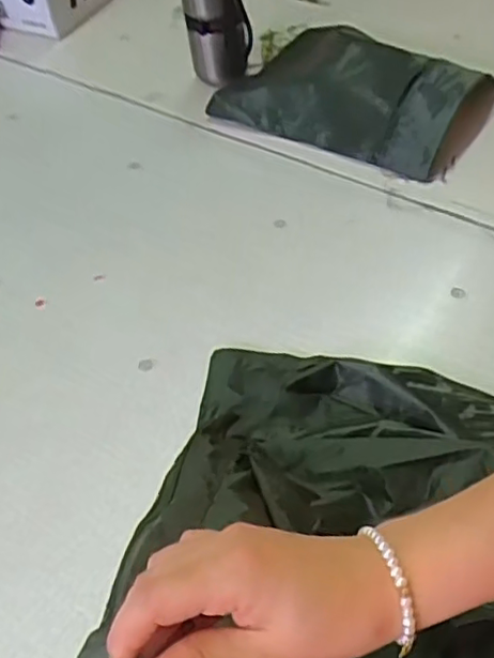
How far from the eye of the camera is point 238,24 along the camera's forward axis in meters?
0.924

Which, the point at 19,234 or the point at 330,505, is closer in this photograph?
the point at 330,505

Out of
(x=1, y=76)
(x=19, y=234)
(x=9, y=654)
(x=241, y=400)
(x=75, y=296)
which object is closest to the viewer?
(x=9, y=654)

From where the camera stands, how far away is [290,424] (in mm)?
591

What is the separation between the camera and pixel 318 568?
0.268 meters

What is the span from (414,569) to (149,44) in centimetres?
101.7

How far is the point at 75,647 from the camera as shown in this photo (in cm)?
49.4

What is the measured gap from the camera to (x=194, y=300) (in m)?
0.741

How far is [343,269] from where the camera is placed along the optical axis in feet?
2.441

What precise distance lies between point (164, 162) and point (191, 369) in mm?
348

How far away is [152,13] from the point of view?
1.167m

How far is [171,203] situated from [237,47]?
0.261m

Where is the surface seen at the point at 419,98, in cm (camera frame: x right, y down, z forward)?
(20.6, -26.6, 82.8)

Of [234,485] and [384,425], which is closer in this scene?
[234,485]

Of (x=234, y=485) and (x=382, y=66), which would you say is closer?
(x=234, y=485)

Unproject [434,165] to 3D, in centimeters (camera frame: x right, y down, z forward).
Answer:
(22.5, -19.1, 82.2)

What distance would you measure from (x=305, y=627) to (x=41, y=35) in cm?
107.9

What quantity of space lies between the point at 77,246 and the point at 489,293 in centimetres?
46.5

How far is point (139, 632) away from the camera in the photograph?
25.6cm

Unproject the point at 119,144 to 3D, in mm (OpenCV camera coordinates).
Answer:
(-162, -231, 935)

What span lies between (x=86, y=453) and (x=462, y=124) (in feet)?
1.914

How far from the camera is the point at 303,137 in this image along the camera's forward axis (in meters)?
0.889

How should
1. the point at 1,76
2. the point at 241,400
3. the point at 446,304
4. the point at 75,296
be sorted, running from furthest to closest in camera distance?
the point at 1,76 > the point at 75,296 > the point at 446,304 > the point at 241,400
